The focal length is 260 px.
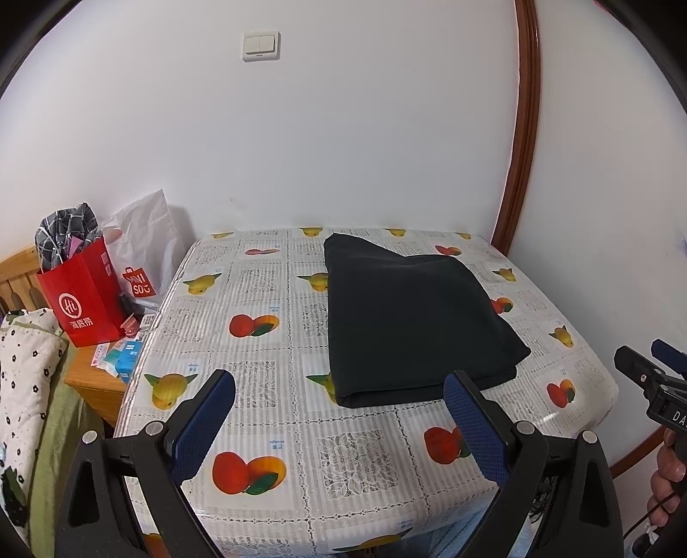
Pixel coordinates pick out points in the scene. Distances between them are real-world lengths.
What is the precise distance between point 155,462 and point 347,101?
2.333 feet

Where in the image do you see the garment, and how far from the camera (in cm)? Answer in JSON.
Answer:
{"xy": [412, 326], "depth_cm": 34.1}

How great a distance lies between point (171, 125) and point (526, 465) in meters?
0.794

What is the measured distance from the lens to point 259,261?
559 millimetres

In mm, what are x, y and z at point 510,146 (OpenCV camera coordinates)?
(563, -498, 620)

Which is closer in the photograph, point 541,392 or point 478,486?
point 478,486

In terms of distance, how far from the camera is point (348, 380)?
28.8 cm

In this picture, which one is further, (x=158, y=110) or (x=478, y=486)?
(x=158, y=110)

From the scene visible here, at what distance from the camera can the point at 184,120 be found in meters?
0.462

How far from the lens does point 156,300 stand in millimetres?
591

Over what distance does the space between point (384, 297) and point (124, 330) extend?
68.4cm

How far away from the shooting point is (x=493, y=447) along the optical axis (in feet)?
0.206

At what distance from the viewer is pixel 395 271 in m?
0.413

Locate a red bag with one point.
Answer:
(82,295)

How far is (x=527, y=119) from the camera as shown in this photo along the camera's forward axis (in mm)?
524

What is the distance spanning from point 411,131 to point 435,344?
574 millimetres

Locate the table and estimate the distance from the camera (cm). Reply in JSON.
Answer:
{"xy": [266, 352], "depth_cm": 36.5}

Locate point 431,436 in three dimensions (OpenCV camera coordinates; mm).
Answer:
(111, 166, 270)

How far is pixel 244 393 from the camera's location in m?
0.304

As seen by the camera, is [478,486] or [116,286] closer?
[478,486]
